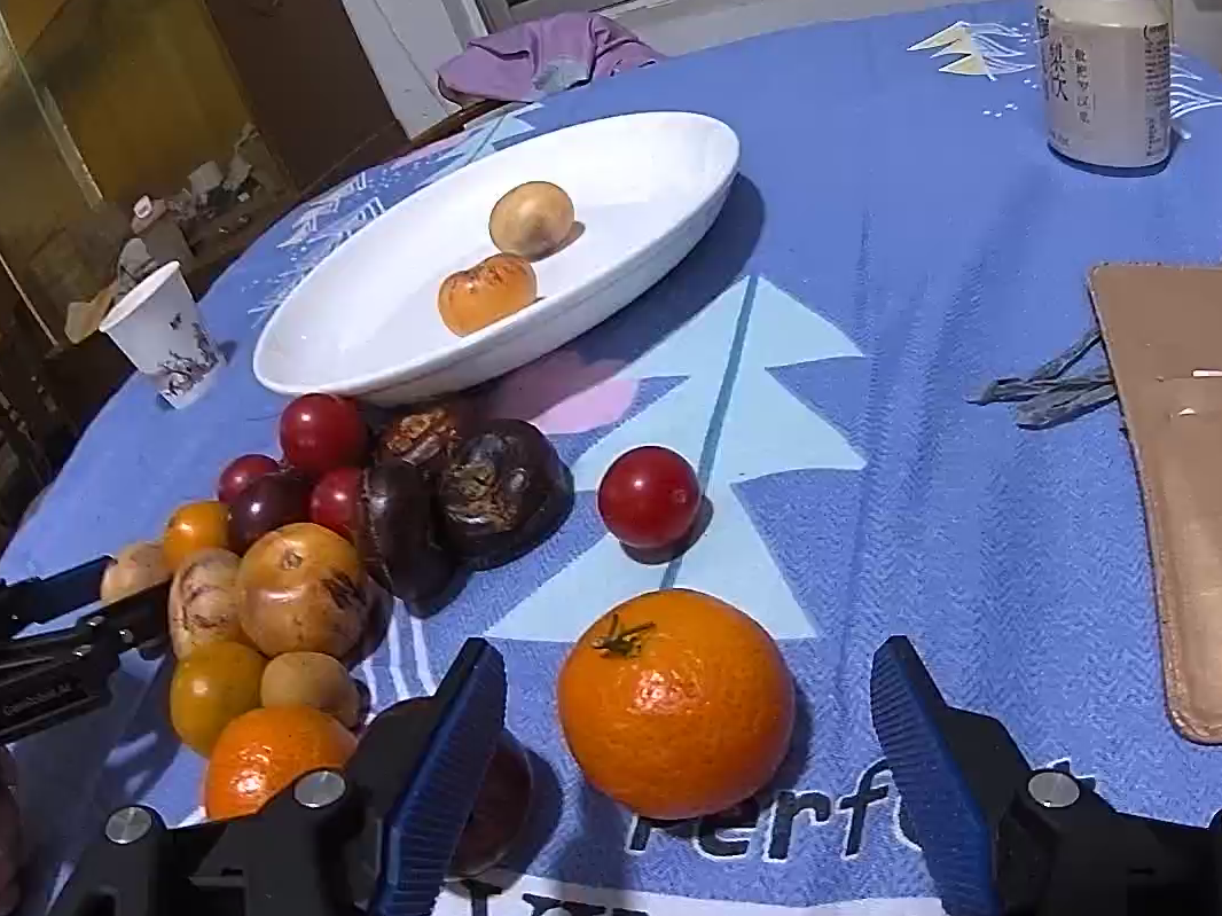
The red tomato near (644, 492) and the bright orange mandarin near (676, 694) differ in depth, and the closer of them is the bright orange mandarin.
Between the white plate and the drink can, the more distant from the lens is the white plate.
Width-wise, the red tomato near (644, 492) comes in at 0.027m.
